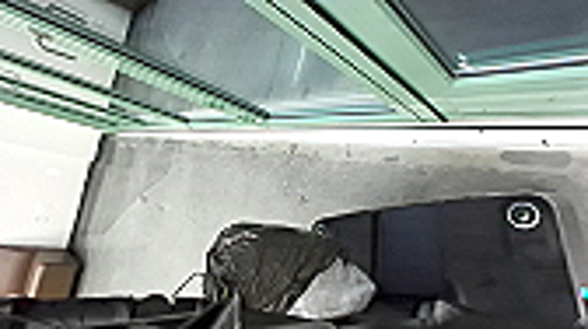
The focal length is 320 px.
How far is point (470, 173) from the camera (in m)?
0.95
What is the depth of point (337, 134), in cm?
135.7
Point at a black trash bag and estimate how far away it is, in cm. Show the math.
Location: (267, 260)
Endpoints: (207, 261), (318, 274)
Span in pixels = sqrt((318 - 207)**2 + (274 - 261)**2) = 112 px
Actual span ~ 23.7 cm
Distance from the camera = focal length * actual span / span in pixels = 320 * 23.7 / 112 = 67.7 cm
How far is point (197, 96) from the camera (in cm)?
136.7
